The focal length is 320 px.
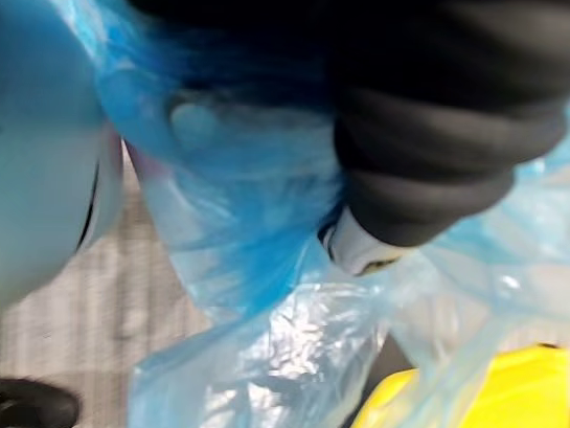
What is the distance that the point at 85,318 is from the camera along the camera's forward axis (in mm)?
511

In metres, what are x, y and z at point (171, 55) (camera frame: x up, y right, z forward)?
(0.039, -0.028, 0.083)

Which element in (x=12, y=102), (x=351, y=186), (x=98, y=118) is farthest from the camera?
(x=98, y=118)

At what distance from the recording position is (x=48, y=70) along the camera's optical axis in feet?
0.378

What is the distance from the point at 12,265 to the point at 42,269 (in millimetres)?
22

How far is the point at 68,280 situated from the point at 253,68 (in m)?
0.555

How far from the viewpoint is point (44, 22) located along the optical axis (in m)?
0.113

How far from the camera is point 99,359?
514mm

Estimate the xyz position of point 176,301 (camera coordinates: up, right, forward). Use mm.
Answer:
(-153, -188, 558)

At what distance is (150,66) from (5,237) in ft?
0.257

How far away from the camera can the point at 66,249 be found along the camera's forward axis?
0.506 feet

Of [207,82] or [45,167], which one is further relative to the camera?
[45,167]

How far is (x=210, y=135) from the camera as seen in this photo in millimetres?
94

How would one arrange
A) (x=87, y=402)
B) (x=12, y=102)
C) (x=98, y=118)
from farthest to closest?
(x=87, y=402), (x=98, y=118), (x=12, y=102)

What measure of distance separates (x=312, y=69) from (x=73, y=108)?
0.331 feet

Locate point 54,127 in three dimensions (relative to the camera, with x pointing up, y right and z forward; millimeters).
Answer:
(31, -82, 122)

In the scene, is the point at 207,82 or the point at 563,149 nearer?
the point at 207,82

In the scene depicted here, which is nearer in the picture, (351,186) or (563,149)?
(351,186)

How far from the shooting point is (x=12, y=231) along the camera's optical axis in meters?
0.115

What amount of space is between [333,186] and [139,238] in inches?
20.54

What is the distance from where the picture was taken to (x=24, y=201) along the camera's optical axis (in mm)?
116

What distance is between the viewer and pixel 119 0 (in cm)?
7.8

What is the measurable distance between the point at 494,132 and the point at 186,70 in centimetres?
7.3
